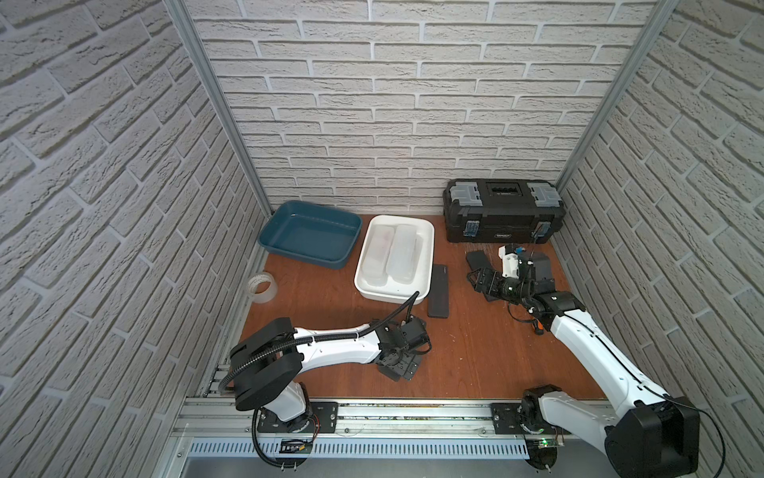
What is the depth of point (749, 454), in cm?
54.7
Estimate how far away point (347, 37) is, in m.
0.770
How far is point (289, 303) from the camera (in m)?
0.967
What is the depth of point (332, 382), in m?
0.816
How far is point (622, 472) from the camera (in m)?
0.430
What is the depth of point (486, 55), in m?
0.808
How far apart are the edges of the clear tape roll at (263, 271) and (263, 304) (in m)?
0.110
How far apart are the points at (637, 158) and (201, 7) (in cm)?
121.3
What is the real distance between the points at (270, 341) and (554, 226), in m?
0.989
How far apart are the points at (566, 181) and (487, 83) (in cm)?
51.1
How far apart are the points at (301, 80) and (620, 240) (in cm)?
105.9
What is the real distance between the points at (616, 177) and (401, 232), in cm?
68.8
